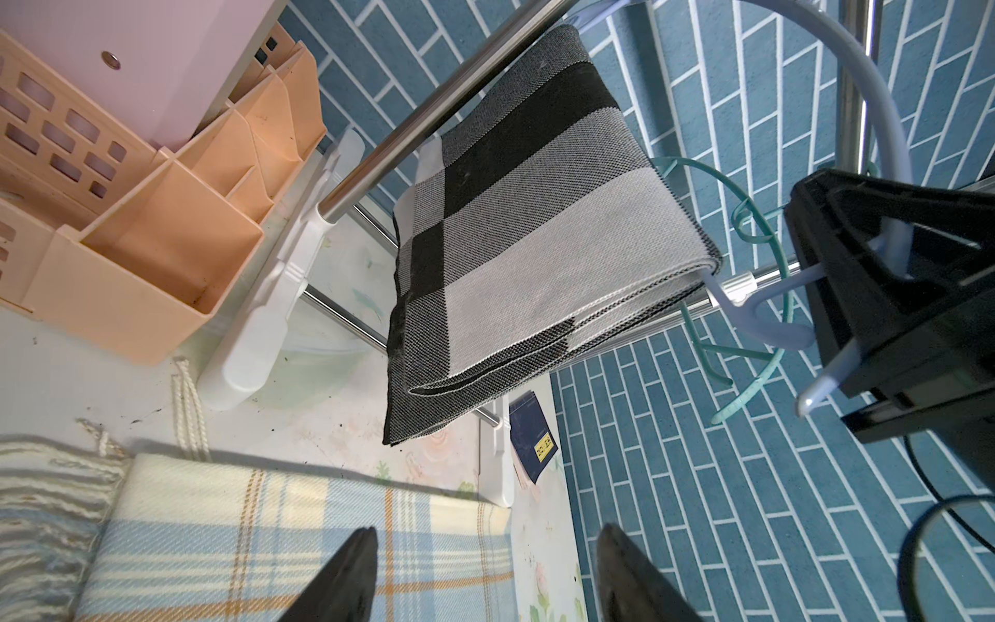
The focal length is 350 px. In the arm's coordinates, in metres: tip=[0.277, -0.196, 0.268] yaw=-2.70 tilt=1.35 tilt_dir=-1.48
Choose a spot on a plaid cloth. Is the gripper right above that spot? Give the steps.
Plaid cloth: at (554, 247)
Spot straight below the gripper: (141, 587)
Offset right in the picture ≈ 0.050 m
Offset up in the picture ≈ 0.155 m
Picture right, in the arm's axes = (cos(yaw), sin(yaw)) = (cos(-2.70), sin(-2.70)) = (-0.904, -0.427)
Picture up, in the arm's axes = (-sin(yaw), cos(yaw)) = (0.427, -0.904)
Move = offset right * picture right + offset up * picture up = 0.050 * (-0.904, -0.427) + 0.155 * (0.427, -0.904) = (0.021, -0.161) m
Target = tip + move = (0.277, -0.196) + (0.021, -0.161) = (0.298, -0.357) m
Length of the move = sqrt(0.021^2 + (-0.161)^2) = 0.162 m
Lined up (within 0.02 m)? 0.162 >= 0.02, so no
